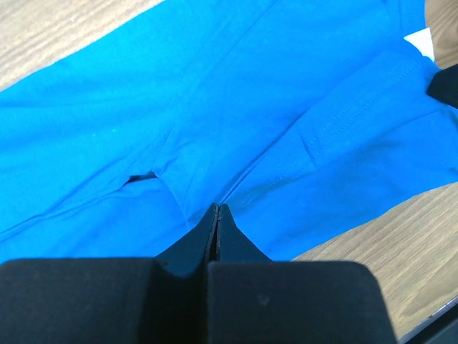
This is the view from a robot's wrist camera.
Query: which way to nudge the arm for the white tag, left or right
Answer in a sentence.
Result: For the white tag, it's right.
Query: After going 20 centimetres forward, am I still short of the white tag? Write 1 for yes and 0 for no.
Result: 0
